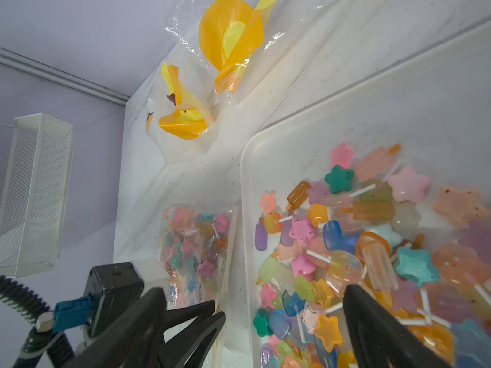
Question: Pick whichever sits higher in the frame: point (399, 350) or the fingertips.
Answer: the fingertips

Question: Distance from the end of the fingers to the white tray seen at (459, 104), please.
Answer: 17.2 cm

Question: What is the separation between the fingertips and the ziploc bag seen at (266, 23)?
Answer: 22.4 cm

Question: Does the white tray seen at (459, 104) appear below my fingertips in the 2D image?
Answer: no

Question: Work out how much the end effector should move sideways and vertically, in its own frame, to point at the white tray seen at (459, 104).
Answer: 13.6 cm right, 6.9 cm up

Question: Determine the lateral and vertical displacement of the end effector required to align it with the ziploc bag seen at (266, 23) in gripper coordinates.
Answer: 1.3 cm right, 12.5 cm up

